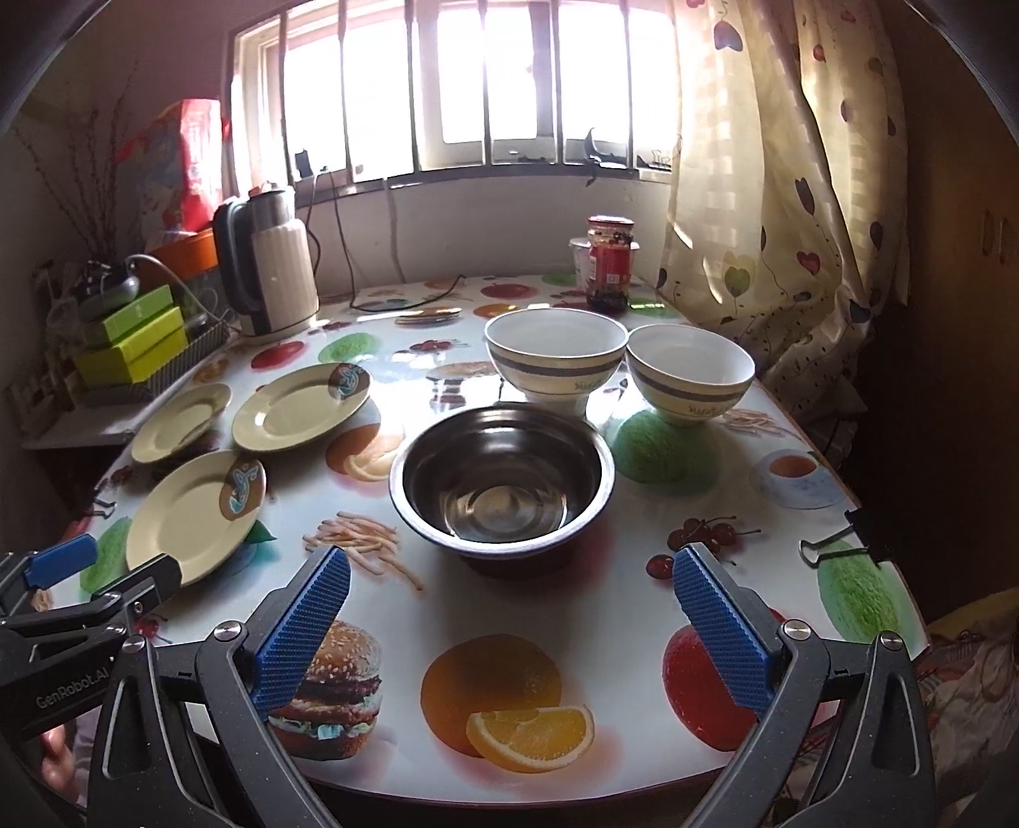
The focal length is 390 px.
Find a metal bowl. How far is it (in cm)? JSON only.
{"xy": [511, 478], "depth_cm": 25.9}
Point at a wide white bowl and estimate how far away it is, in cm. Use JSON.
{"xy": [695, 360], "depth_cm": 31.7}
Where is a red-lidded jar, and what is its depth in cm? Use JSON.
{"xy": [610, 234], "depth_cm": 46.6}
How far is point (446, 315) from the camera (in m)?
0.540
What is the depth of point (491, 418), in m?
0.266
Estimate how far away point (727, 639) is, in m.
0.071
